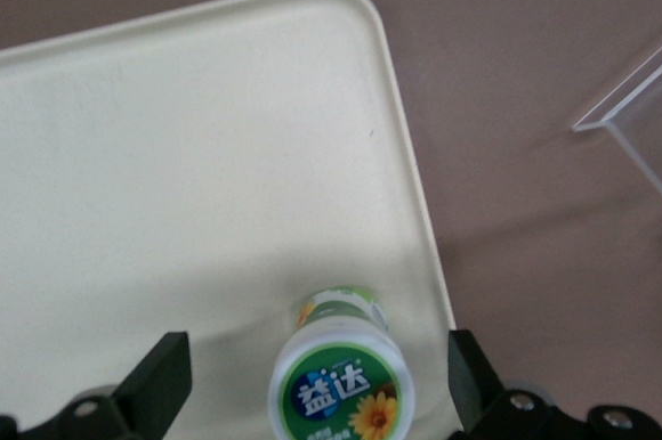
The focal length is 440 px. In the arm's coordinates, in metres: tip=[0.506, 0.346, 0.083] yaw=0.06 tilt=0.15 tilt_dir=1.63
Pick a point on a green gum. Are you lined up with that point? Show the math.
Green gum: at (340, 389)
Going straight down, the gripper lands at: (324, 328)
Error right in the picture: about 0.006 m
Error up in the picture: about -0.021 m
Picture right, in the arm's axes = (cos(yaw), sin(yaw)) = (cos(0.06), sin(0.06)) = (0.998, 0.060)
Picture up, in the arm's axes = (-sin(yaw), cos(yaw)) = (-0.060, 0.998)
Move = error right * picture right + error up * picture up = 0.006 * (0.998, 0.060) + (-0.021) * (-0.060, 0.998) = (0.007, -0.021) m
Target = tip + move = (0.506, 0.346) + (0.007, -0.021) = (0.513, 0.325) m
Length of the move = sqrt(0.007^2 + (-0.021)^2) = 0.022 m
Lined up (within 0.02 m)? 0.022 >= 0.02, so no
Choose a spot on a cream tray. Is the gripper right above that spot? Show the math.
Cream tray: at (186, 138)
Going straight down, the gripper lands at: (324, 328)
Error right in the picture: about -0.080 m
Error up in the picture: about 0.083 m
Picture right, in the arm's axes = (cos(yaw), sin(yaw)) = (cos(0.06), sin(0.06)) = (0.998, 0.060)
Picture up, in the arm's axes = (-sin(yaw), cos(yaw)) = (-0.060, 0.998)
Move = error right * picture right + error up * picture up = -0.080 * (0.998, 0.060) + 0.083 * (-0.060, 0.998) = (-0.085, 0.078) m
Target = tip + move = (0.506, 0.346) + (-0.085, 0.078) = (0.421, 0.424) m
Length of the move = sqrt((-0.085)^2 + 0.078^2) = 0.115 m
Lined up (within 0.02 m)? 0.115 >= 0.02, so no
